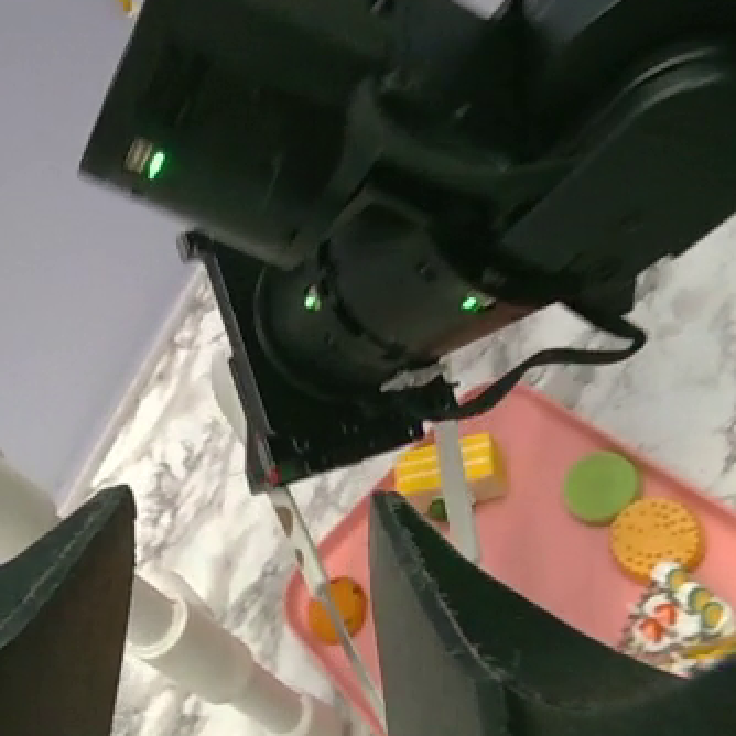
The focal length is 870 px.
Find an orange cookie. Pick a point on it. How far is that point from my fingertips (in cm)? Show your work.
Where the fingertips would meet: pixel (250, 510), depth ≈ 14.9 cm
Orange cookie: pixel (657, 532), depth ≈ 46.6 cm
Ahead = object depth − fingertip depth = 46.6 − 14.9 = 31.7 cm
Right of the fingertips ≈ 20.6 cm
Down from the fingertips ≈ 5.2 cm
Total distance = √(ahead² + right² + down²) = √(31.7² + 20.6² + 5.2²) = 38.2 cm
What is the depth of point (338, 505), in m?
0.607
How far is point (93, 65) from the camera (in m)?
0.774
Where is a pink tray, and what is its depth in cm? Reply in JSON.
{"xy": [549, 556], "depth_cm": 50.1}
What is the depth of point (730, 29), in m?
0.147
